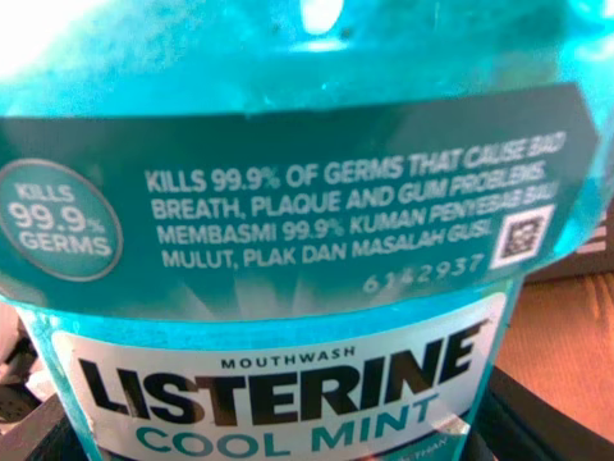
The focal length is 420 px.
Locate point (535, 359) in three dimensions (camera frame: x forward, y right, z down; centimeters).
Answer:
(46.5, 24.0, 13.6)

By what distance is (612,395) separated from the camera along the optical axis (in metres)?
0.413

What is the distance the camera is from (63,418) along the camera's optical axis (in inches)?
2.33

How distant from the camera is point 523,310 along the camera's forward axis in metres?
0.518

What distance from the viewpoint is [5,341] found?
0.445 metres

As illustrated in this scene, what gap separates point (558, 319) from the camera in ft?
1.616

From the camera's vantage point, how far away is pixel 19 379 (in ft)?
1.528

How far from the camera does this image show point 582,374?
43.5 centimetres

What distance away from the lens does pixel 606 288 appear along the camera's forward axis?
503 millimetres

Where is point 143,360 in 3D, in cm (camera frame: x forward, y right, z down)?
(4.8, -1.9, 1.5)
